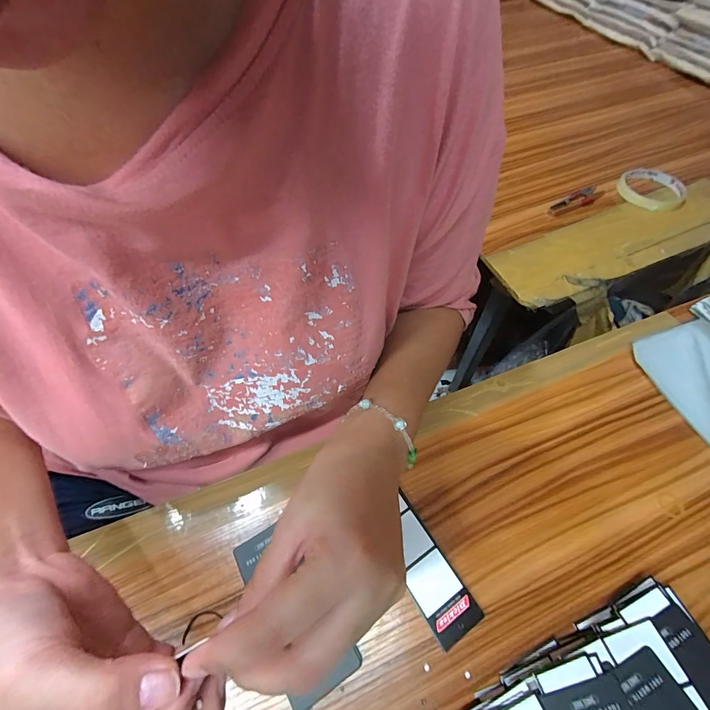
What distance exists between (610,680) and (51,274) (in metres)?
0.380

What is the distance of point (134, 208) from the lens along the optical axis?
13.6 centimetres

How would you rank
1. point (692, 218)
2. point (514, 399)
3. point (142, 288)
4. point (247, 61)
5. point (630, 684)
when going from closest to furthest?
point (247, 61)
point (142, 288)
point (630, 684)
point (514, 399)
point (692, 218)

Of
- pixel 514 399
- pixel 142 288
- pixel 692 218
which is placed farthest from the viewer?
pixel 692 218

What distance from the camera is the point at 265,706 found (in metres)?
0.236

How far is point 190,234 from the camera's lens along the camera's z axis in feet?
0.525

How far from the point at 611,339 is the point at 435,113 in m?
0.337

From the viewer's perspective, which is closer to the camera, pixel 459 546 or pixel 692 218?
pixel 459 546

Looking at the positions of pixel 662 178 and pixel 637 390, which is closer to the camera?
pixel 637 390

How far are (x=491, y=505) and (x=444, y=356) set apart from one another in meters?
0.130

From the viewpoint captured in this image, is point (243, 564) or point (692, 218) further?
point (692, 218)

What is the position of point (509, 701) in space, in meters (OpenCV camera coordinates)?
(0.095, 0.214, 0.223)

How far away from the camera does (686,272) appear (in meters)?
0.543

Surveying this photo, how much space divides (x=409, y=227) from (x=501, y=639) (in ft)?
0.943

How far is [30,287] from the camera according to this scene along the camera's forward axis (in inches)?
6.29

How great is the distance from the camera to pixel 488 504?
0.303m

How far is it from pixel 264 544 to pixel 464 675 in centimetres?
16.4

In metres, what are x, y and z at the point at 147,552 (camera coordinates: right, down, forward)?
(-0.163, 0.154, 0.284)

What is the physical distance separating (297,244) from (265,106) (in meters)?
0.059

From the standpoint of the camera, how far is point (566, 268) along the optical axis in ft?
1.477

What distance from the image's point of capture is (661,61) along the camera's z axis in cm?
76.8

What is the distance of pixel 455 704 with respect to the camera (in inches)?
9.30

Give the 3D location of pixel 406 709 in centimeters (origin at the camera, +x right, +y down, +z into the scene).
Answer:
(3.3, 23.1, 23.6)
